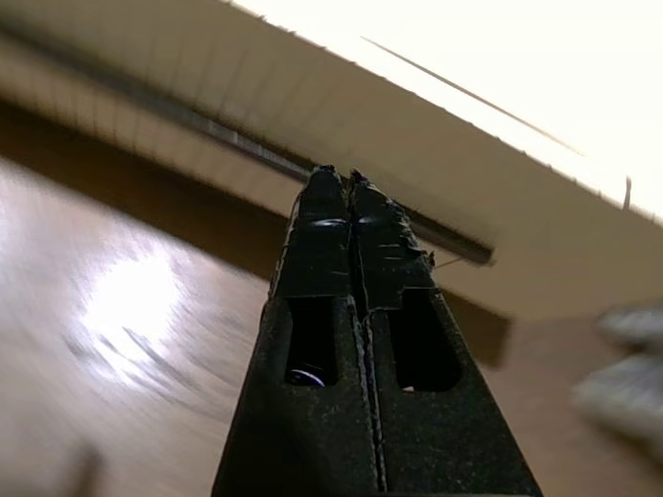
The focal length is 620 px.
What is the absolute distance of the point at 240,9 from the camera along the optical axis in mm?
369

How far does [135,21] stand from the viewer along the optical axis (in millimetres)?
411

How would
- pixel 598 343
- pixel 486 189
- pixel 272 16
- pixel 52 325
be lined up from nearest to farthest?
pixel 272 16
pixel 486 189
pixel 52 325
pixel 598 343

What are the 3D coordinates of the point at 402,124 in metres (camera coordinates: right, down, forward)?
(0.048, -0.085, 0.427)

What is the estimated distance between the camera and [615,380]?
0.873m

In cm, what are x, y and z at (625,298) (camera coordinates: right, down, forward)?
(26.5, 4.5, 58.3)

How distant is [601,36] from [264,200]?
1.123 feet

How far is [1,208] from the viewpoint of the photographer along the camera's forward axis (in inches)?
27.34

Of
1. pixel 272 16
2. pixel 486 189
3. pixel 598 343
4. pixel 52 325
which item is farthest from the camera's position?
pixel 598 343

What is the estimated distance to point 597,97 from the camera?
449 millimetres

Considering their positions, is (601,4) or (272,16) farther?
(601,4)

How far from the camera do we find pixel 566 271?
0.561 m

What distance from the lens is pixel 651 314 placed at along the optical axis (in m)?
0.883

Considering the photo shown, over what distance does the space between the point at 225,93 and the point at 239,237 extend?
1.129 ft

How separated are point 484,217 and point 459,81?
0.138 meters

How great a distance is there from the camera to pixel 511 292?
25.69 inches

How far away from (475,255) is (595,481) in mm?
505

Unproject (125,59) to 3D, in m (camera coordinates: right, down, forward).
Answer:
(-0.159, -0.146, 0.461)

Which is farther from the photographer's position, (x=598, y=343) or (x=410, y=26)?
(x=598, y=343)

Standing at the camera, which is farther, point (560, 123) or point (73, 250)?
point (73, 250)

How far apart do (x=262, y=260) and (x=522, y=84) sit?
1.452 ft

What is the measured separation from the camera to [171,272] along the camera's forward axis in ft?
2.453

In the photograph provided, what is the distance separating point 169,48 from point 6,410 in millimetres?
455
